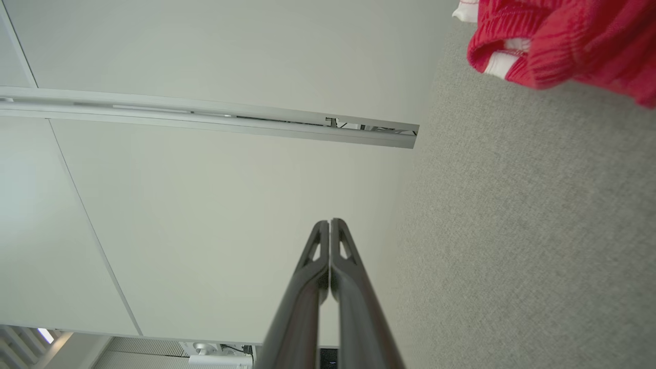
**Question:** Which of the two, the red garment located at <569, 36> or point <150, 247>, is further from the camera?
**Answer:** Point <150, 247>

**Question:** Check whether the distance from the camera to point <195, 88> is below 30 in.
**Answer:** Yes

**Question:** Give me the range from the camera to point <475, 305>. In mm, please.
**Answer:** 194 mm

